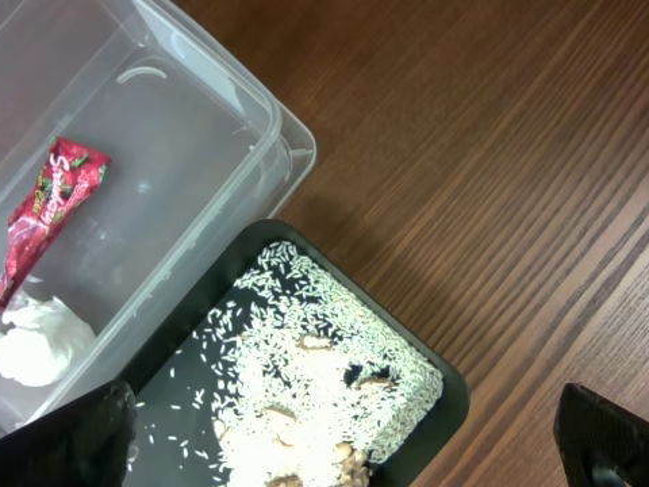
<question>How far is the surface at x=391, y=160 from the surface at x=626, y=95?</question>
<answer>Approximately 18.2 cm</answer>
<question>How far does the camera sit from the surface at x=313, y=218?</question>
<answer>Approximately 32.7 cm</answer>
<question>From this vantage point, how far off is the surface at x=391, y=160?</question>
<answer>Approximately 32.5 cm</answer>
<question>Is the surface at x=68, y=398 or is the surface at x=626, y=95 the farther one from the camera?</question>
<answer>The surface at x=626, y=95</answer>
